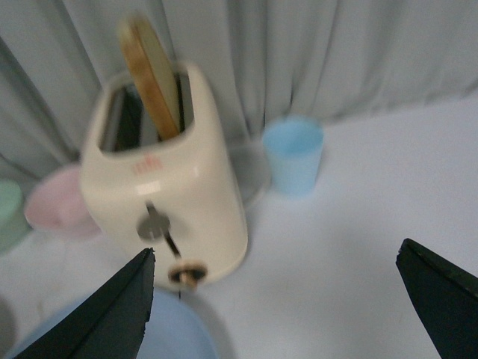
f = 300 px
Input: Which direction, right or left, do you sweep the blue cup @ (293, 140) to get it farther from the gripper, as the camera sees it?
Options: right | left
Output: right
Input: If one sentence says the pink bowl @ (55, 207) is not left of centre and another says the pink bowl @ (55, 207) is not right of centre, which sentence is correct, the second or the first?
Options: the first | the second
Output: the second
